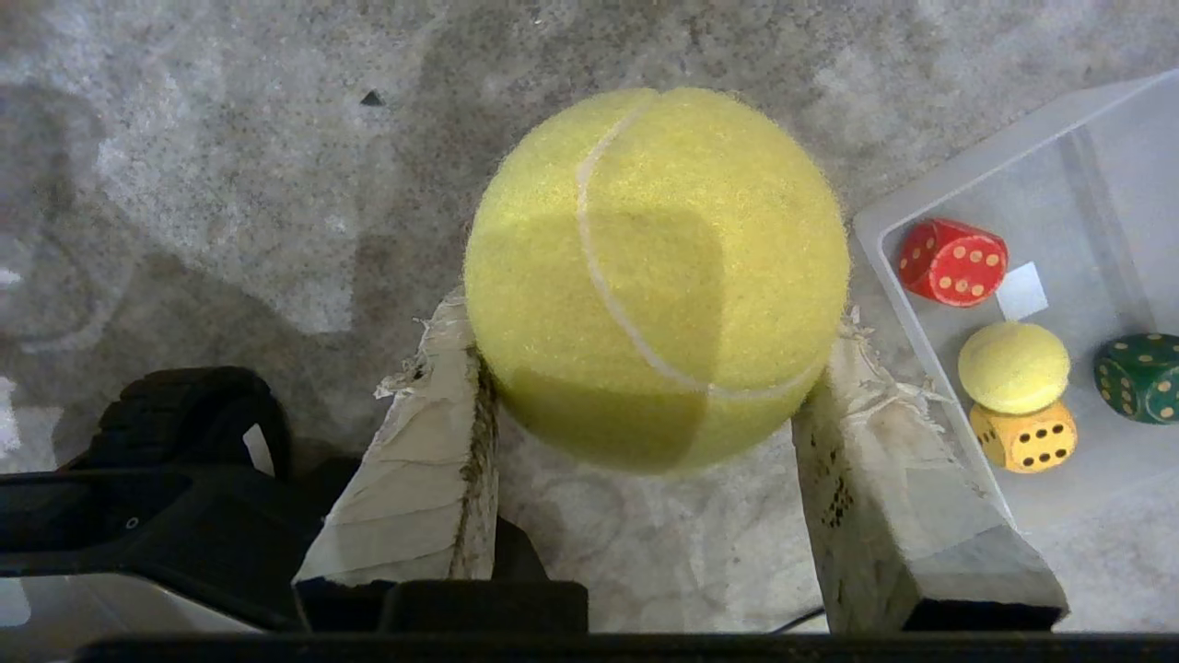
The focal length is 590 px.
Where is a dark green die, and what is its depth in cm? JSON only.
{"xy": [1141, 377], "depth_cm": 40.1}
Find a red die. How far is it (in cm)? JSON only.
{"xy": [953, 262], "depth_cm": 38.0}
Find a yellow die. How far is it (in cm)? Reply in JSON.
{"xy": [1025, 436], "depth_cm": 40.8}
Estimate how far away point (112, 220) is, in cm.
44.3
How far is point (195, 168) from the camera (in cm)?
42.6
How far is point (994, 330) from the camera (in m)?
0.409
